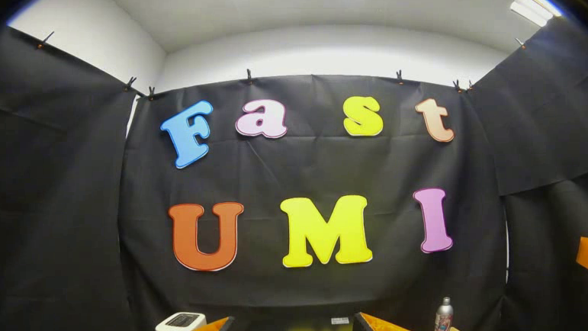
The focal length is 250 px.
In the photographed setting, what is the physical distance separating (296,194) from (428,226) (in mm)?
507

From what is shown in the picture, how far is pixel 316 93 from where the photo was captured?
3.544 ft

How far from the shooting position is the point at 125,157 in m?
0.857

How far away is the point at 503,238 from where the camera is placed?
2.227 ft

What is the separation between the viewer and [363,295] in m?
0.675

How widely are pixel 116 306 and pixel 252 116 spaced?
103.3 centimetres

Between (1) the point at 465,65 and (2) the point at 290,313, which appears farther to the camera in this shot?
(1) the point at 465,65

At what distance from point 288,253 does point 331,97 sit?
2.561ft

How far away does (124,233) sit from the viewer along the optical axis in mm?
727

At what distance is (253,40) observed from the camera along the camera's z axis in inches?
70.01

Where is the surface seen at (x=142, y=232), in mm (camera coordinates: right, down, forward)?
(-570, 254, 749)

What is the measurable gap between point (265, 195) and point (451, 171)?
2.483 ft

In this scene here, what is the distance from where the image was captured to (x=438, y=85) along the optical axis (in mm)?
1050

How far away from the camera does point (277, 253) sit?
2.480 ft

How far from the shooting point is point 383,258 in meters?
0.731

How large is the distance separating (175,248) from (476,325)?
1.254 m

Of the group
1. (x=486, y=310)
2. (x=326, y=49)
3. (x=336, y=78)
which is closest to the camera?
(x=486, y=310)

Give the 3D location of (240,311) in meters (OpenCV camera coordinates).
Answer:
(-0.183, 0.538, 0.655)

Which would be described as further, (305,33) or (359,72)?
(305,33)

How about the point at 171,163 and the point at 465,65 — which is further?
the point at 465,65

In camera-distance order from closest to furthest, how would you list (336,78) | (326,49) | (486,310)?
(486,310), (336,78), (326,49)

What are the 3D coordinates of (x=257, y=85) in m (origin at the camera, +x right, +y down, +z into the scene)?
(-0.171, -0.442, 1.111)

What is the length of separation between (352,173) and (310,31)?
162.0 cm
